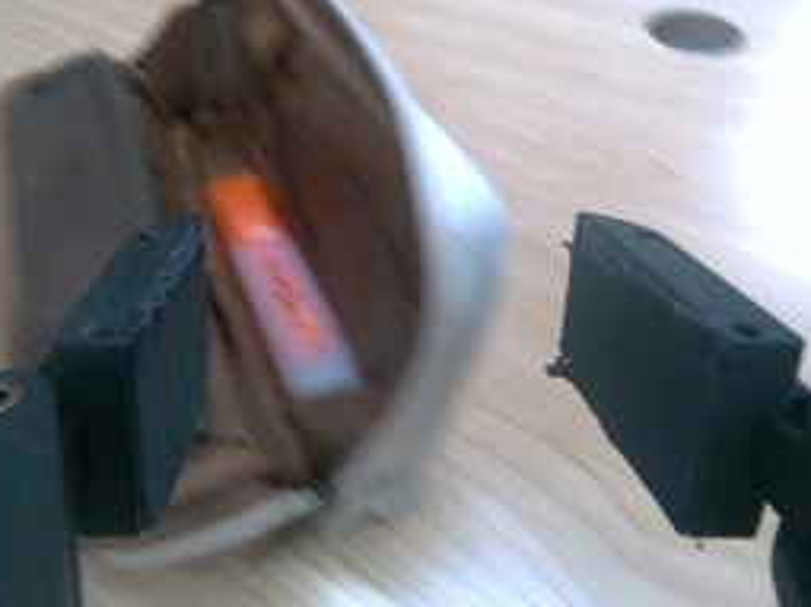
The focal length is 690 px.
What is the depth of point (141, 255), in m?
0.089
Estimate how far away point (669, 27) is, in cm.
38.8
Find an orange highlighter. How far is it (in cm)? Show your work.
Location: (287, 300)
Edge pixels: (250, 301), (310, 271)
Apparent size = √((310 − 250)² + (301 − 271)²) = 67 px
True size ≈ 2.3 cm
Distance from the camera = focal length × true size / apparent size = 690 × 2.3 / 67 = 23.7 cm
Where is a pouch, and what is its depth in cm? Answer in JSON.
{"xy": [205, 122], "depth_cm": 32.0}
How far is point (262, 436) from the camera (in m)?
0.191
